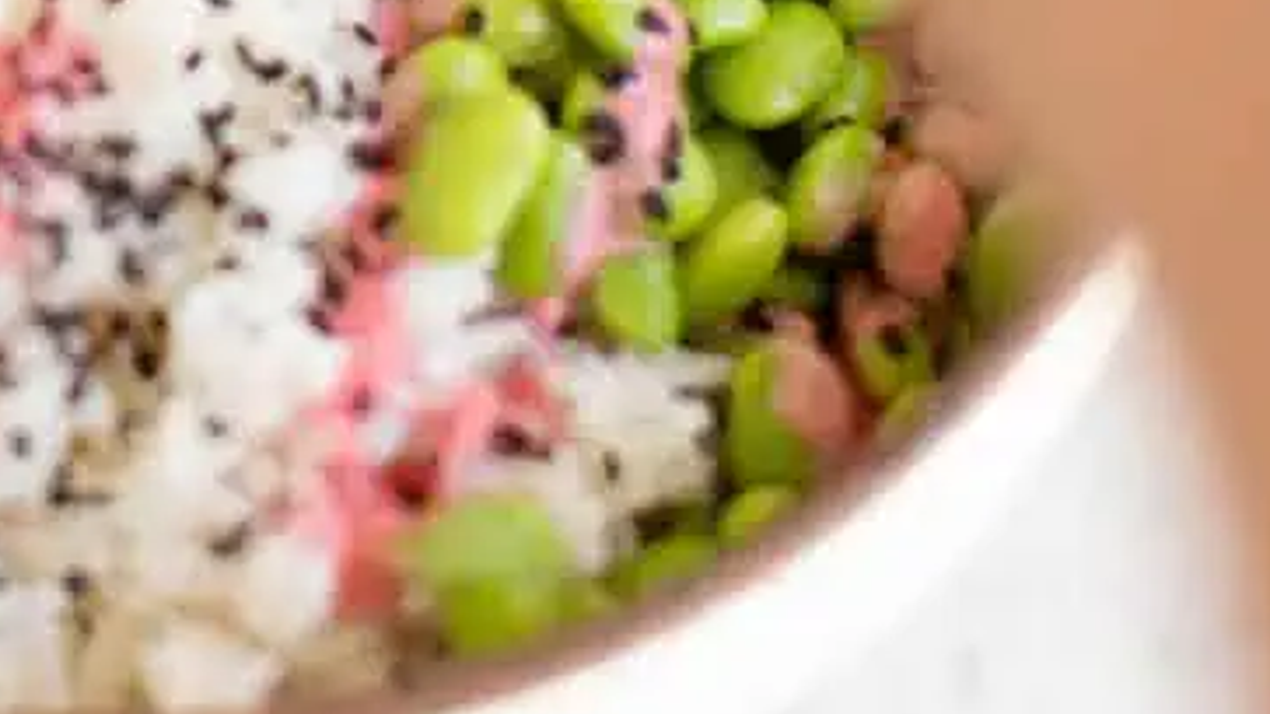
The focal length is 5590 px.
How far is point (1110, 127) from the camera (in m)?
0.350
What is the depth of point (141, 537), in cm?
46.4
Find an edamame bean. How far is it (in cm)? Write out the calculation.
Location: (495, 572)
Endpoints: (407, 547), (568, 596)
Span in the image = sqrt((568 - 407)^2 + (596 - 547)^2) = 168 px
True span ≈ 1.4 cm
Depth = focal length * true span / span in the image = 5590 * 1.4 / 168 = 46.6 cm
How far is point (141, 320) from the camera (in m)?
0.474
